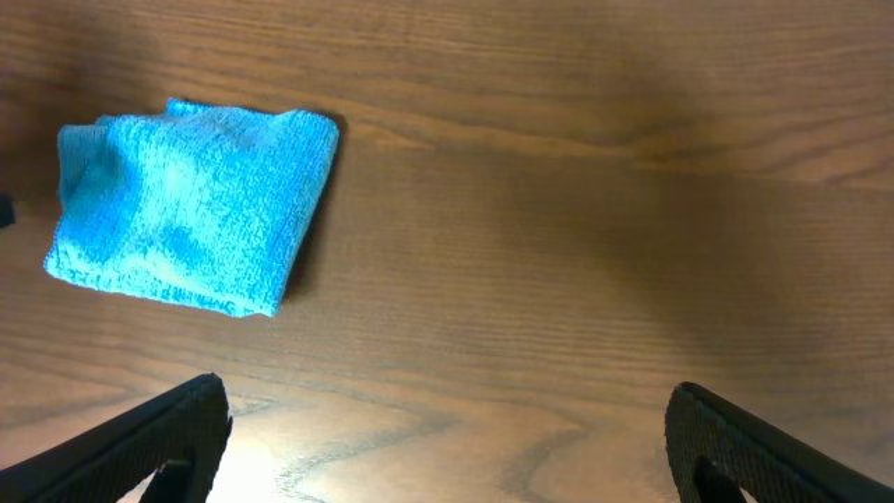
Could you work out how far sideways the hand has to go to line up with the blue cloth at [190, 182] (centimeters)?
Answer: 15.1 cm to the left, more or less.
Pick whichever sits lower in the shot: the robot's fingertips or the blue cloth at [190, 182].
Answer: In the shot, the robot's fingertips appear lower than the blue cloth at [190, 182].
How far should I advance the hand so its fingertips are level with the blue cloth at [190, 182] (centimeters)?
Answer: Roughly 18.7 cm ahead of the tips.
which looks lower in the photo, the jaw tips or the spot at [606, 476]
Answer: In the photo, the spot at [606, 476] appears lower than the jaw tips.
